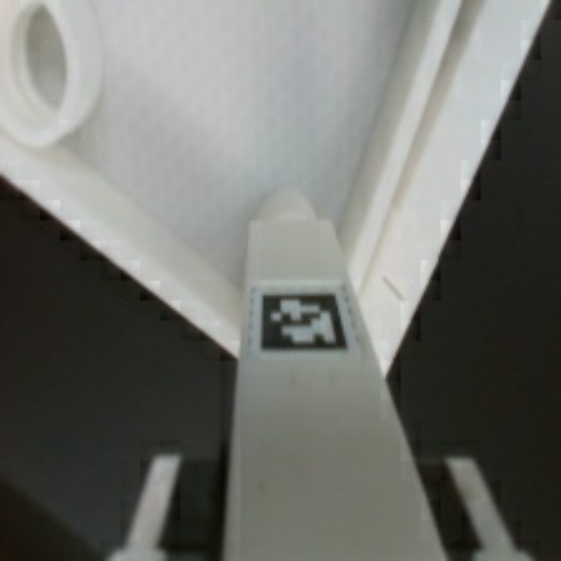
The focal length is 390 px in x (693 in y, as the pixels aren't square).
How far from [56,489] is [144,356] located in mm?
62

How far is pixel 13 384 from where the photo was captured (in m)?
0.19

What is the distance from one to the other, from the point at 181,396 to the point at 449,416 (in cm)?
13.7

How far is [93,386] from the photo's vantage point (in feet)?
0.62

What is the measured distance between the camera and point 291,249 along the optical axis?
0.12 meters

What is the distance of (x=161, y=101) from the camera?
0.17 meters

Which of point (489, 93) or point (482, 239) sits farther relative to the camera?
point (482, 239)

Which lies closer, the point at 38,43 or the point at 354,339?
the point at 354,339

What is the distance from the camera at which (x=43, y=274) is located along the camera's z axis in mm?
178

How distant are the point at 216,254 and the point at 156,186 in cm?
3.1

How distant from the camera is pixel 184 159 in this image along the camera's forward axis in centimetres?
17.1

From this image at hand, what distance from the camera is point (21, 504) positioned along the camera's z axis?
0.20 m

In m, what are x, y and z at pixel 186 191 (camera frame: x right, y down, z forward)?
(-0.043, -0.021, 0.174)

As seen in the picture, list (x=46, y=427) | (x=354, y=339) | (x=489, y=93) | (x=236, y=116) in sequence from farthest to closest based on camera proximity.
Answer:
(x=46, y=427) → (x=236, y=116) → (x=489, y=93) → (x=354, y=339)

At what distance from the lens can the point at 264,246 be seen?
11.6cm

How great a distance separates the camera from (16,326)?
0.18 meters

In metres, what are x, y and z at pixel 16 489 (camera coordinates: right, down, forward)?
(-0.134, 0.060, 0.197)

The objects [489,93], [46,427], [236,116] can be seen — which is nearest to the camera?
[489,93]

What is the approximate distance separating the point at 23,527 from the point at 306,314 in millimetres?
189

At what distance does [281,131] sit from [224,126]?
0.03m

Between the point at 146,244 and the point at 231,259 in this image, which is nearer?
the point at 146,244

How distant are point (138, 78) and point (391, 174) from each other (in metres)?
0.10

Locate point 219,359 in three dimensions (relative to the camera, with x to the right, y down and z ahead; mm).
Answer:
(-32, 23, 192)
